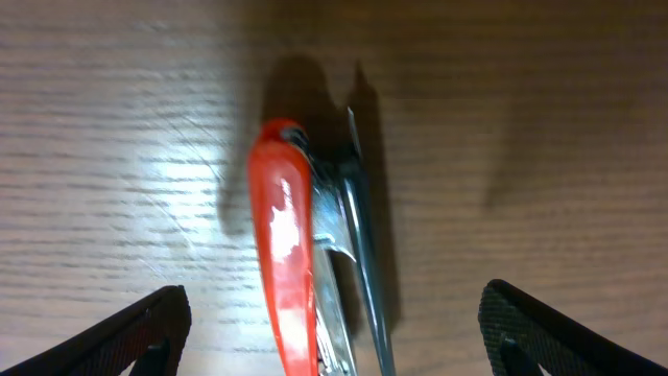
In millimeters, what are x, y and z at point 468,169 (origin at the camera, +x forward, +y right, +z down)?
(106, 43, -5)

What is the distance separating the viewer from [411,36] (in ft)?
0.290

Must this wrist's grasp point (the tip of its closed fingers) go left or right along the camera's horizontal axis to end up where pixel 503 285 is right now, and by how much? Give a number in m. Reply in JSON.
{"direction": "right", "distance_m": 0.045}

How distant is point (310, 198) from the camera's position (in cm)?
8.5

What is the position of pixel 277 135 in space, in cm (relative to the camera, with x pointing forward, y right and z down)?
(8.5, -1.3, -1.3)

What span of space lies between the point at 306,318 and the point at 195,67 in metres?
0.078

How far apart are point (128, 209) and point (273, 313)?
59 mm

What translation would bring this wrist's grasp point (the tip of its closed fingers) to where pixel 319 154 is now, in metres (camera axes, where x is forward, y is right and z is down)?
(0.008, -0.003, -0.045)

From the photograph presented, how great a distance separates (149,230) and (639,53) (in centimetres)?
15.6

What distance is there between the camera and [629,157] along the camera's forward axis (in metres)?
0.105

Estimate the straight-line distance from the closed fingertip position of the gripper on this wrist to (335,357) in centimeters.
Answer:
3.7

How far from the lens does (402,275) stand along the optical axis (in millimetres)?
125

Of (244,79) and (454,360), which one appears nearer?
(244,79)

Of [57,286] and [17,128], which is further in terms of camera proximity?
[57,286]

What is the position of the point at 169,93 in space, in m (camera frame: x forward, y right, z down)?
(0.094, -0.045, -0.026)

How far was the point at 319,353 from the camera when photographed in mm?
120

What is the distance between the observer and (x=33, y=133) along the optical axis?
9.9 cm

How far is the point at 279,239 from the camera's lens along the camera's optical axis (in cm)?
8.8

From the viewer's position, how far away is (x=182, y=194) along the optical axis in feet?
0.357

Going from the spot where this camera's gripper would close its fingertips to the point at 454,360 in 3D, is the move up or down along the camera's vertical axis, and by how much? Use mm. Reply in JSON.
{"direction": "down", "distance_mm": 42}

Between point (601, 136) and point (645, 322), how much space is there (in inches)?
3.64

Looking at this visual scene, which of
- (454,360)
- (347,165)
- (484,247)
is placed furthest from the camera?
(454,360)

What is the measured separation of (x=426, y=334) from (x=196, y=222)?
3.99 inches

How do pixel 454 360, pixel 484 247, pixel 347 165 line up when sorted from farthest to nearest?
pixel 454 360 > pixel 484 247 > pixel 347 165

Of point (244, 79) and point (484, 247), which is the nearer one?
point (244, 79)

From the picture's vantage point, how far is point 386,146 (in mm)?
102

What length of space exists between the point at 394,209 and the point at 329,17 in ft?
0.200
